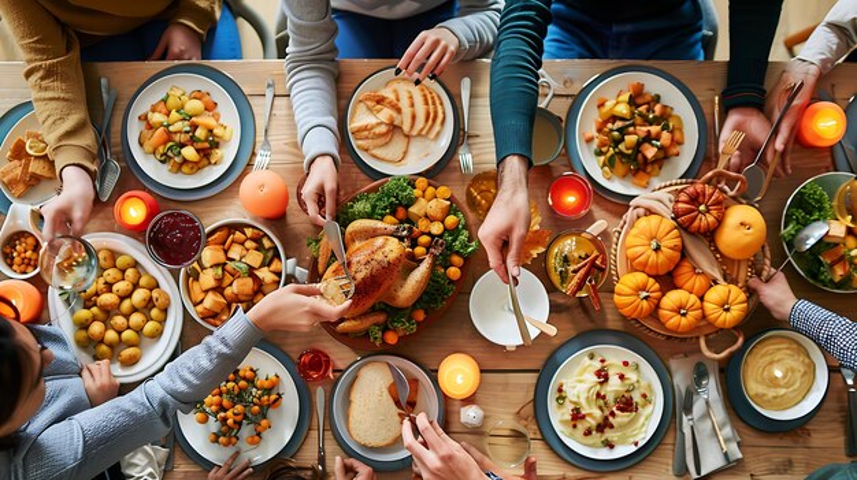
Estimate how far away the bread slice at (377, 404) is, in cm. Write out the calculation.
Opposite edges: (374, 361), (374, 448)
True size ≈ 23.5 cm
Size in the image = 448 - 361 = 87 px
Focal length ≈ 590 px
Depth = focal length · true size / size in the image = 590 · 23.5 / 87 = 159.4 cm
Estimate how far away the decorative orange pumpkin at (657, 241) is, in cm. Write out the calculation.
Opposite edges: (653, 214), (653, 276)
True size ≈ 15.9 cm
Size in the image = 276 - 214 = 62 px
Depth = focal length · true size / size in the image = 590 · 15.9 / 62 = 151.3 cm
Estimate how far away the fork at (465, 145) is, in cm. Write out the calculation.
Opposite edges: (463, 77), (466, 174)
True size ≈ 27.9 cm
Size in the image = √((466 - 463)² + (174 - 77)²) = 97 px
Depth = focal length · true size / size in the image = 590 · 27.9 / 97 = 169.7 cm
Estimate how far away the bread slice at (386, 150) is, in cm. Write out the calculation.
Opposite edges: (377, 159), (407, 136)
True size ≈ 11.0 cm
Size in the image = √((407 - 377)² + (159 - 136)²) = 38 px
Depth = focal length · true size / size in the image = 590 · 11.0 / 38 = 170.8 cm
